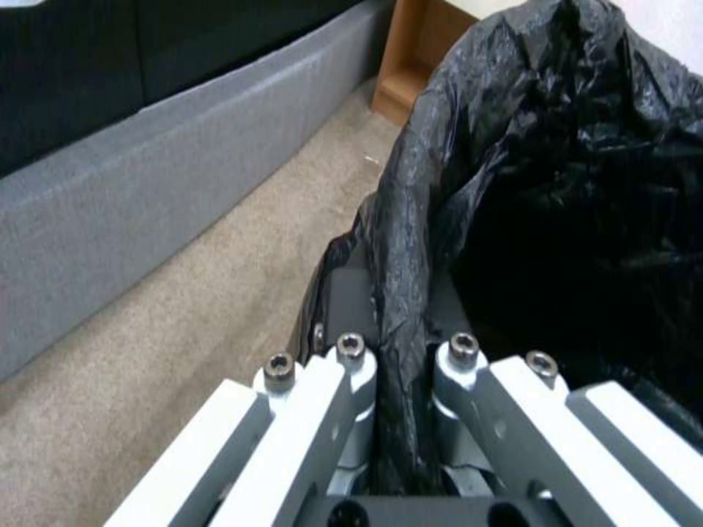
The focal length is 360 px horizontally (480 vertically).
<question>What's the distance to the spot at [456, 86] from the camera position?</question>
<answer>Approx. 5.5 inches.</answer>
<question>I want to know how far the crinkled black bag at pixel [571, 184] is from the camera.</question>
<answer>Approx. 7.1 inches.</answer>
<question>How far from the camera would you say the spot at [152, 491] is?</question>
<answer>Approx. 2.5 inches.</answer>
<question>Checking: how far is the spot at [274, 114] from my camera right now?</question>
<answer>Approx. 26.3 inches.</answer>
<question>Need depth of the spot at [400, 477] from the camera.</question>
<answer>Approx. 3.7 inches.</answer>
